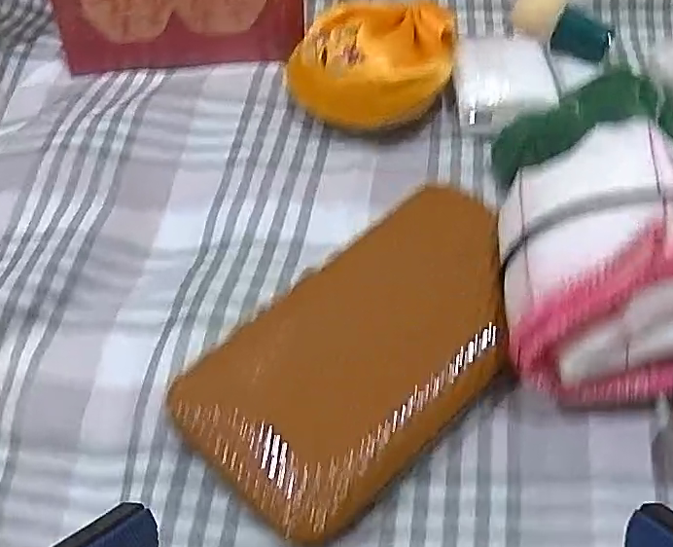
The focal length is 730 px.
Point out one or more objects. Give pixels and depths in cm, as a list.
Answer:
- orange pouch (371, 63): 32.2 cm
- folded pink-and-white towel (615, 282): 20.2 cm
- brown case (342, 360): 25.1 cm

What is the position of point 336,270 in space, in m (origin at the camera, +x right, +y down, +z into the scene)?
(0.000, -0.001, 0.274)

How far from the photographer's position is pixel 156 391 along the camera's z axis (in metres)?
0.262

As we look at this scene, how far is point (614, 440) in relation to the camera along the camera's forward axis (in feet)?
0.797

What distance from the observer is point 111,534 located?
0.391ft

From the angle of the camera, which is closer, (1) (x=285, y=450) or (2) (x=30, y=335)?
(1) (x=285, y=450)

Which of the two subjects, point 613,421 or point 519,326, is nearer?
point 519,326

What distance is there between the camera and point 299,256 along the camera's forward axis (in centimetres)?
30.0

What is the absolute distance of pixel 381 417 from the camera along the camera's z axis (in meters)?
0.238

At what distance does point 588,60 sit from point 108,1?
0.263 m

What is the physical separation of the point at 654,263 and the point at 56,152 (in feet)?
0.890

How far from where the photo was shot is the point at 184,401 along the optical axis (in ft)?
0.798

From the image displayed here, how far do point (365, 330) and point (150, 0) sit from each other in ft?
0.721

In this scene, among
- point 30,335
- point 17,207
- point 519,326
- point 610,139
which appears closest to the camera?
point 519,326

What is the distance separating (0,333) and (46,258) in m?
0.039

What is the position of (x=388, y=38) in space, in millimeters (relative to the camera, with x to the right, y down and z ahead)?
(23, -110, 328)

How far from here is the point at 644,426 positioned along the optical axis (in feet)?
0.803

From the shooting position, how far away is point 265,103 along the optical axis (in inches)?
14.46
